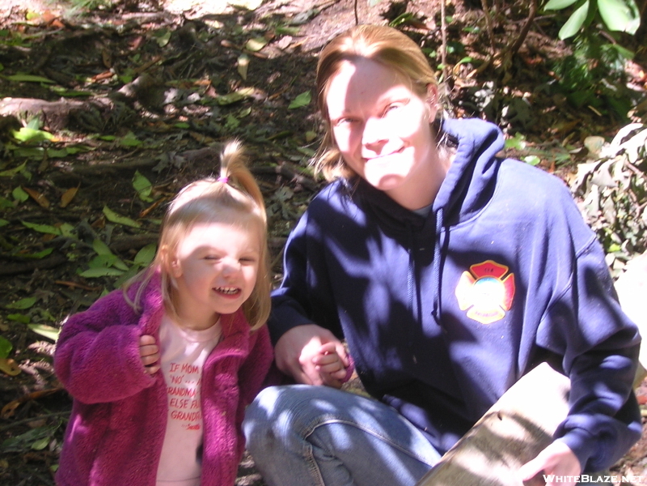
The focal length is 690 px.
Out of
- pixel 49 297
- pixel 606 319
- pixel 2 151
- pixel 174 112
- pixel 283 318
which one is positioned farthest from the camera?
pixel 174 112

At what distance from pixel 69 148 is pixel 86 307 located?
4.64ft

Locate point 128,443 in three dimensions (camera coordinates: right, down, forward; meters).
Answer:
(-0.52, 0.53, 1.83)

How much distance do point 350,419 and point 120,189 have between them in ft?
8.72

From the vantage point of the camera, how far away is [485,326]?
1950 millimetres

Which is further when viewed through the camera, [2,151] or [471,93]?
[471,93]

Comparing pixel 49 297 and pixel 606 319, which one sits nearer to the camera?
pixel 606 319

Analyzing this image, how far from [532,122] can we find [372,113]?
341cm

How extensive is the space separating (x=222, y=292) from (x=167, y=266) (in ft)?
0.58

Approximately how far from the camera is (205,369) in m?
1.88

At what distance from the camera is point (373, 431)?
1945mm

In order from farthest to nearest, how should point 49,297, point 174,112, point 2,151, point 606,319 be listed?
point 174,112
point 2,151
point 49,297
point 606,319

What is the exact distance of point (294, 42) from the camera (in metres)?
5.68

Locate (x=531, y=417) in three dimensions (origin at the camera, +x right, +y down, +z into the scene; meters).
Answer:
(0.52, 0.43, 1.71)

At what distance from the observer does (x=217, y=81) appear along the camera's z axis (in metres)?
5.30

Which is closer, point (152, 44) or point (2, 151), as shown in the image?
point (2, 151)

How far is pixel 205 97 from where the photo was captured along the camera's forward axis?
202 inches

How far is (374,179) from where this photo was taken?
193 cm

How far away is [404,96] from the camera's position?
194 centimetres

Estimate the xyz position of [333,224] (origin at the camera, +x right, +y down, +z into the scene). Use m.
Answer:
(0.03, -0.06, 2.19)

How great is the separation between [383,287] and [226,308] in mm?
525

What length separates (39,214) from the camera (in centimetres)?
381

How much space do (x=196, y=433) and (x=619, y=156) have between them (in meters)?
2.51
